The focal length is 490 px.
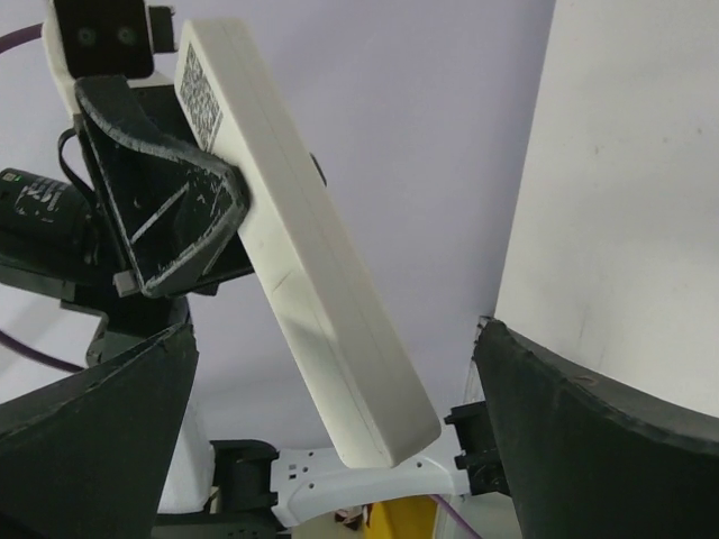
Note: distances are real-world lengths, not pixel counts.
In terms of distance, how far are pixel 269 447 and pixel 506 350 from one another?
444 millimetres

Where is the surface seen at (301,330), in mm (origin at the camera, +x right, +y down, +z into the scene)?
(-18, 19, 151)

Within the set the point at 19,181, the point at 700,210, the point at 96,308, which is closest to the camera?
the point at 19,181

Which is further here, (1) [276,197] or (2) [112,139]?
(2) [112,139]

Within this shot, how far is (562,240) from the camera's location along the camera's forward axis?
60.0 cm

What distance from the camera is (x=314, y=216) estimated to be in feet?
0.47

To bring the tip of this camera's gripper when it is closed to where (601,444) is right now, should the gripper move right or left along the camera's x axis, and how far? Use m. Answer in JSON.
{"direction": "right", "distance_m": 0.045}

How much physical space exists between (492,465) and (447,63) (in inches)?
21.03

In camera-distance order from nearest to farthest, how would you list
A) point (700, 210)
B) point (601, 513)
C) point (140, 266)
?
point (601, 513)
point (140, 266)
point (700, 210)

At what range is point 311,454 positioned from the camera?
1.672 ft

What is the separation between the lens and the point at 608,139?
0.53 m

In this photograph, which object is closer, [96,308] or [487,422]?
[96,308]

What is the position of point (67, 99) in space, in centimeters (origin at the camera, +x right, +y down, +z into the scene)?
(-14.1, -8.2, 22.9)

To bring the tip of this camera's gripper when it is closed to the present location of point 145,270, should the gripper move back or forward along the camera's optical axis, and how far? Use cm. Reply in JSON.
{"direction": "forward", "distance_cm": 5.0}

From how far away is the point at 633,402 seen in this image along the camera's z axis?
0.09m

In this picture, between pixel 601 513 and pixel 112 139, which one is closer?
pixel 601 513

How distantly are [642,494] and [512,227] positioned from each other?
701mm

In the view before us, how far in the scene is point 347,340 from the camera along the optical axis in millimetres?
134

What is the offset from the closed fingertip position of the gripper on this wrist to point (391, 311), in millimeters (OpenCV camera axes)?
(57, 50, 644)

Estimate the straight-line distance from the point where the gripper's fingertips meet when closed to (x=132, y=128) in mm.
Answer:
126

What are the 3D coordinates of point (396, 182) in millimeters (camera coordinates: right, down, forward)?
(54, -131, 733)

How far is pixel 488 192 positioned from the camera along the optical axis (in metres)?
0.76

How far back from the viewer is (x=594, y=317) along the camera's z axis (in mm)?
526

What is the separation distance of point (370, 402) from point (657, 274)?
16.33 inches

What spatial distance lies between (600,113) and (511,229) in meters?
0.22

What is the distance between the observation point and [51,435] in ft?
0.23
